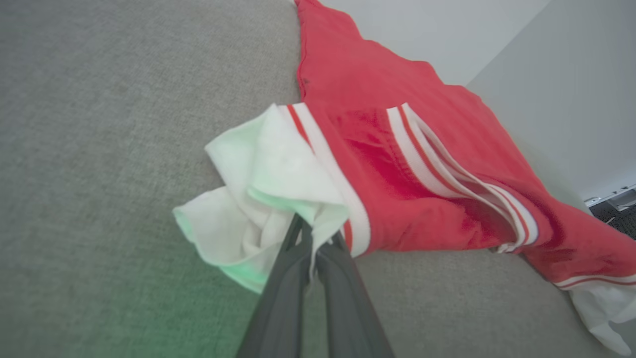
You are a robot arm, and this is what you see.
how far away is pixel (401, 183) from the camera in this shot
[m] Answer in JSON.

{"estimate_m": 0.152}

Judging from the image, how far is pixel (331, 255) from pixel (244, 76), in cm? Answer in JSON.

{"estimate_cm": 14.3}

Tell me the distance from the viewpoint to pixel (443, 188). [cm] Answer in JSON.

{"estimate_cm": 15.0}

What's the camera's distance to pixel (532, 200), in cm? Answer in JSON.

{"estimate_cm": 16.0}

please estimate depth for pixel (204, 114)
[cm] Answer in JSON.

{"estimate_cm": 13.9}

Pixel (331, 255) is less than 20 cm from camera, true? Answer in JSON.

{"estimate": true}

